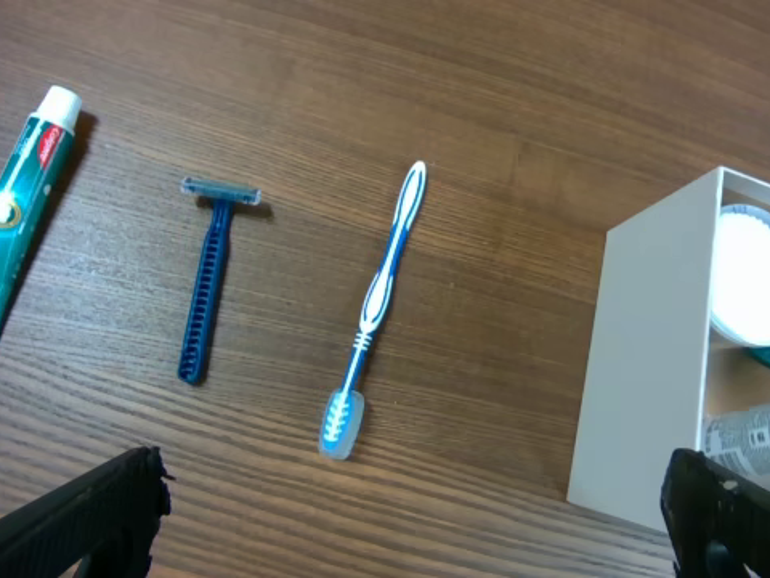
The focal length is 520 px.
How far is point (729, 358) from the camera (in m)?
0.36
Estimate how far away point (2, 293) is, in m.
0.26
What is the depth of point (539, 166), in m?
0.36
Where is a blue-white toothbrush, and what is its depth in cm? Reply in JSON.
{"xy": [342, 418], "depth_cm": 27.5}
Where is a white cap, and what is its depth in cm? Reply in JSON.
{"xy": [60, 105], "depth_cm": 28.1}
